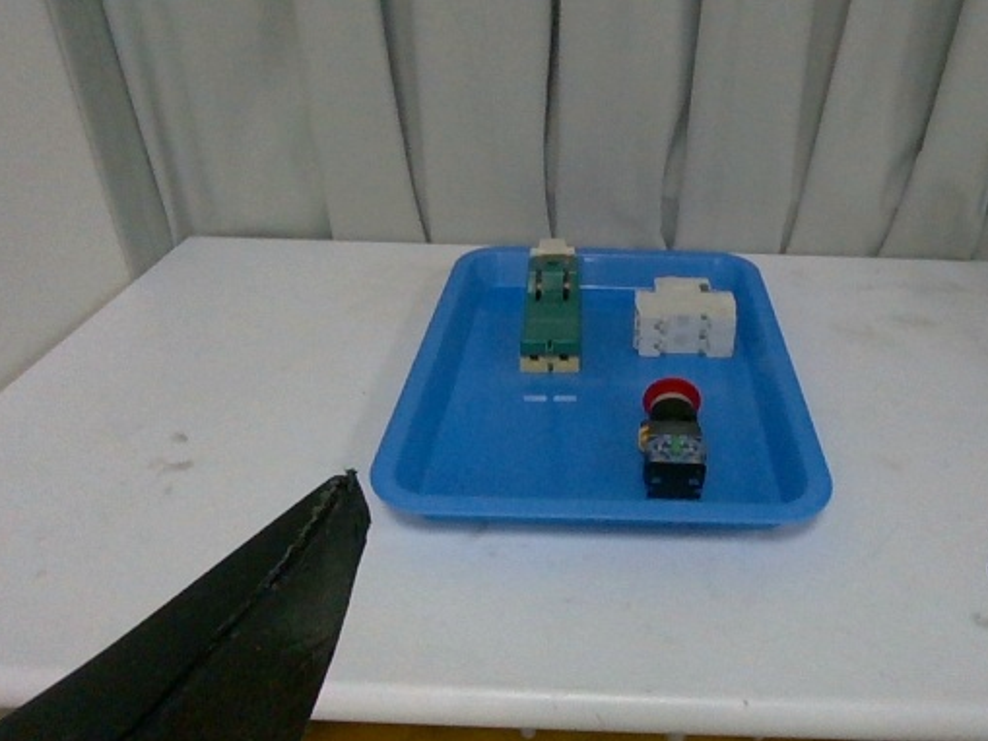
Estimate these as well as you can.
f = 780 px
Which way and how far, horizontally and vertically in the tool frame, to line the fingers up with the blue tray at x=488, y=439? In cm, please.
left by 8 cm, then down by 25 cm
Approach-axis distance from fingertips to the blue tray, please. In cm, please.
~33 cm
